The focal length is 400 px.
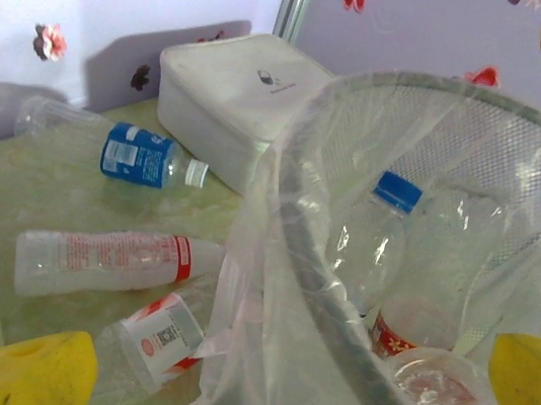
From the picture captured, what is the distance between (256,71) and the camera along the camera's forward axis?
0.58m

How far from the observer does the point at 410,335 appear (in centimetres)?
29.2

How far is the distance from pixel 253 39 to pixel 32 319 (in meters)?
0.50

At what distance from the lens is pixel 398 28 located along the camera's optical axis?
2.152 ft

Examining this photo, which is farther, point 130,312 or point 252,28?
point 252,28

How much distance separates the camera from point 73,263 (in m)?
0.34

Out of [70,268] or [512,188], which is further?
[70,268]

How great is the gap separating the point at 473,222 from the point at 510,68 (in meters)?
0.43

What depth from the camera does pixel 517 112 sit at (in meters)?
0.26

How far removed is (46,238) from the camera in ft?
1.11

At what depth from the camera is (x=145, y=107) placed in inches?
23.29

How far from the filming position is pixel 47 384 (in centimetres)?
7.9

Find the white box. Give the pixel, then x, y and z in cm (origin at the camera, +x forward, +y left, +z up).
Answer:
(236, 102), at (50.3, 4.2, 12.6)

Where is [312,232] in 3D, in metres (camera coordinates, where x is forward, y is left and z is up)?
(0.124, -0.013, -0.009)

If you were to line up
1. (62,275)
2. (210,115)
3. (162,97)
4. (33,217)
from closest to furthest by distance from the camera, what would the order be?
(62,275) → (33,217) → (210,115) → (162,97)

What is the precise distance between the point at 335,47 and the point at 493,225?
0.56 meters

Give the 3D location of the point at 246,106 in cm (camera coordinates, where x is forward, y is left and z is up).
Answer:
(50.2, 3.0, 12.0)

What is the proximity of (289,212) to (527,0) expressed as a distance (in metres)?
0.61
